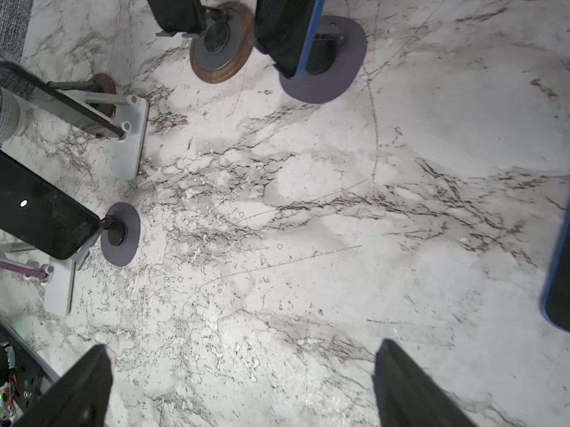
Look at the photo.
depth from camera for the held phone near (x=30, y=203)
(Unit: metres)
~0.277 m
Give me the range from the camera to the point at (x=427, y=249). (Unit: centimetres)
~25.8 cm
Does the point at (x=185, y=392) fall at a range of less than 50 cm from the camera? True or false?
true
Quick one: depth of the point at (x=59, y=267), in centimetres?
~43.0 cm
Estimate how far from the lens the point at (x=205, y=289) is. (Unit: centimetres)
~33.4 cm
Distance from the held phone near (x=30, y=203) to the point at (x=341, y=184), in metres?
~0.315 m
